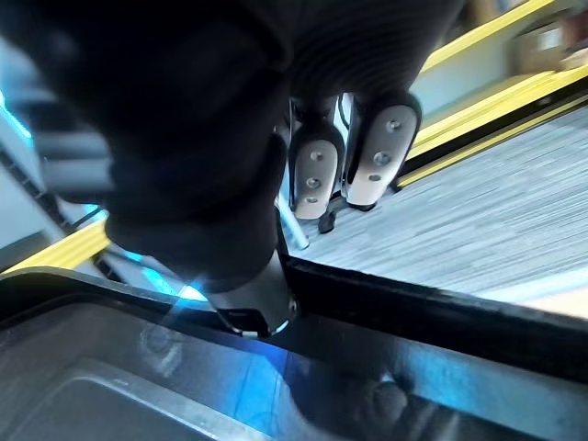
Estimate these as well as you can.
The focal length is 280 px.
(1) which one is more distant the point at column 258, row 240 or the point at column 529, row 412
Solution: The point at column 529, row 412
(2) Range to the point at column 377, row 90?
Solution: About 7.6 centimeters
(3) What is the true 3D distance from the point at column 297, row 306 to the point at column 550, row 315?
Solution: About 10.2 centimeters
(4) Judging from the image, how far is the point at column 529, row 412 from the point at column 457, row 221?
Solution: About 109.6 centimeters
